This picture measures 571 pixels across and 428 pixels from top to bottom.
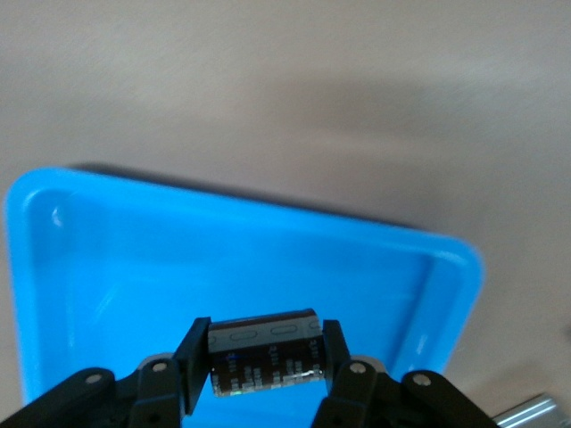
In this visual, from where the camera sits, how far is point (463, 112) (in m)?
0.24

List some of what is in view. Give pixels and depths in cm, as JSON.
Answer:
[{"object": "capacitor", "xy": [264, 353], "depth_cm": 13.3}]

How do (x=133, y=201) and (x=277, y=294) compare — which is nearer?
(x=133, y=201)

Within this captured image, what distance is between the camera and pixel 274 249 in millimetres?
269

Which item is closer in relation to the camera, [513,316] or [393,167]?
[393,167]

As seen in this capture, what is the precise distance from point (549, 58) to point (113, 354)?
0.40 meters

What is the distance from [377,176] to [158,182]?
15.9 cm

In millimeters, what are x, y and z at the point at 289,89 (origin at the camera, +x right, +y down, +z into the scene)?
(1, -85, 230)

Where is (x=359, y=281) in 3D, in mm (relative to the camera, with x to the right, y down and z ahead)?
(57, 52, 281)

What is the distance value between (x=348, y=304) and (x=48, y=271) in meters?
0.23

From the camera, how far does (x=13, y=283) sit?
24.8 cm

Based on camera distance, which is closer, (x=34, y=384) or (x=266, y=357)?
(x=266, y=357)

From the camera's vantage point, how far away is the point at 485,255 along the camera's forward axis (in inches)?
10.92

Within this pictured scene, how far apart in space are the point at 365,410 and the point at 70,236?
25.5 centimetres

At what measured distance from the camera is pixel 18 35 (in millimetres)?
214

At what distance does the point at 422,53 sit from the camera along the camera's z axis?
0.735 feet

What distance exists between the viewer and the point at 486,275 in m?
0.28

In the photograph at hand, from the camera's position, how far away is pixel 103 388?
10.3 centimetres
